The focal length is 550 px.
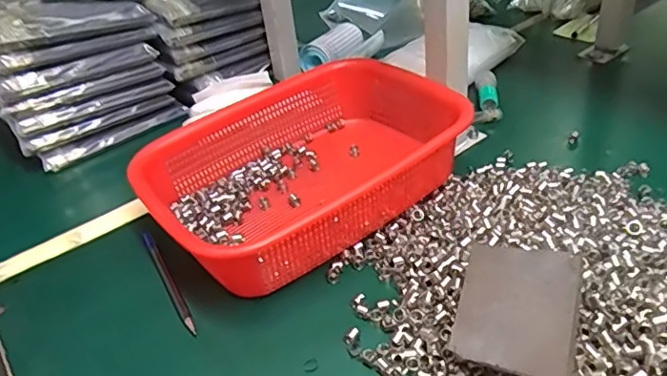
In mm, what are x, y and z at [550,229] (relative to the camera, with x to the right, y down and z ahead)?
(162, 31, 412)

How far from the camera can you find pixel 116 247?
1.722 feet

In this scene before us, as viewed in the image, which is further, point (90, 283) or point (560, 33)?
point (560, 33)

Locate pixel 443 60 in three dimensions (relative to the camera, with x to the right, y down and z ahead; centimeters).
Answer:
(10.8, -12.5, 54.3)

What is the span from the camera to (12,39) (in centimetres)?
62.0

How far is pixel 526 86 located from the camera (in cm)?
71.8

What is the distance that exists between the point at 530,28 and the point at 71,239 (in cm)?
73.2

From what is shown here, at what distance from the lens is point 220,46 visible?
2.495 ft

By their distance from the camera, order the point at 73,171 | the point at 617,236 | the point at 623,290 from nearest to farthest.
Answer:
the point at 623,290 → the point at 617,236 → the point at 73,171

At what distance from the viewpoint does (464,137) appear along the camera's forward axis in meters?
0.607

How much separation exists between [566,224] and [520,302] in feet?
0.340

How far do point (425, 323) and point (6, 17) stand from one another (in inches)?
23.34

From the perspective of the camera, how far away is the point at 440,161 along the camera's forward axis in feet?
1.685

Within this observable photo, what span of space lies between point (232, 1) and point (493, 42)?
1.172 feet

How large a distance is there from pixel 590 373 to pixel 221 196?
13.83 inches

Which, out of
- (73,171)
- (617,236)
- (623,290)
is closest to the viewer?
(623,290)

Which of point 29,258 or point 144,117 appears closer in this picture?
point 29,258

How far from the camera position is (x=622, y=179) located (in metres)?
0.509

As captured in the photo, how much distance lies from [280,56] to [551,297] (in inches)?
22.96

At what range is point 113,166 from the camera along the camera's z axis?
0.719 meters

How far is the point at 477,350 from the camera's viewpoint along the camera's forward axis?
33.6cm

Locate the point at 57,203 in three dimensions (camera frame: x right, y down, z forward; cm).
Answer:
(-34.9, 2.0, 69.8)

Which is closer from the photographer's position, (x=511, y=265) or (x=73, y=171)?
(x=511, y=265)
